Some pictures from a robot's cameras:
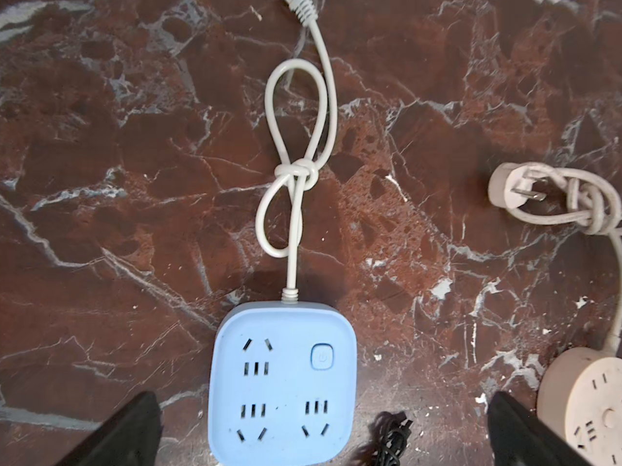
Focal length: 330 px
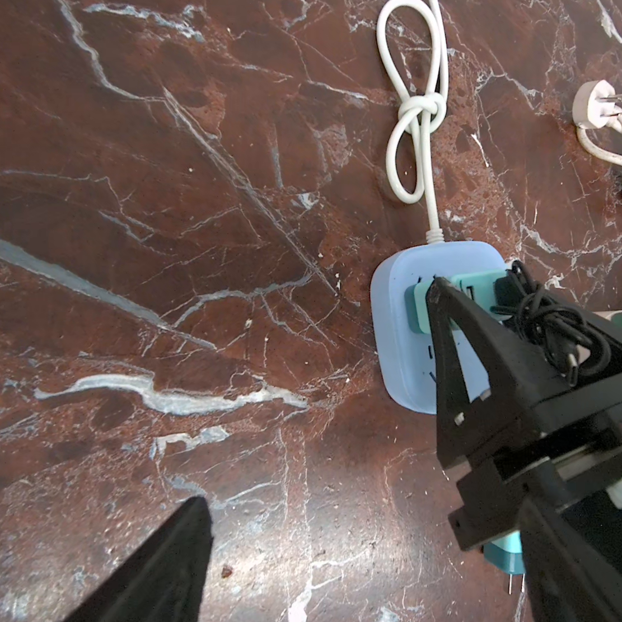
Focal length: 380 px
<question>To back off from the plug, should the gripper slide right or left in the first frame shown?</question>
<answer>left</answer>
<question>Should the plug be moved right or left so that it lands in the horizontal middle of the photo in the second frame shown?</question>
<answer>left</answer>
